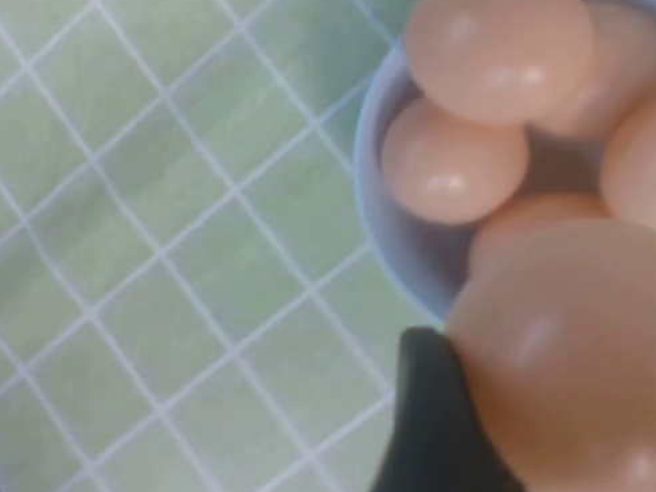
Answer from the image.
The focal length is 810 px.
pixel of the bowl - [395, 227]
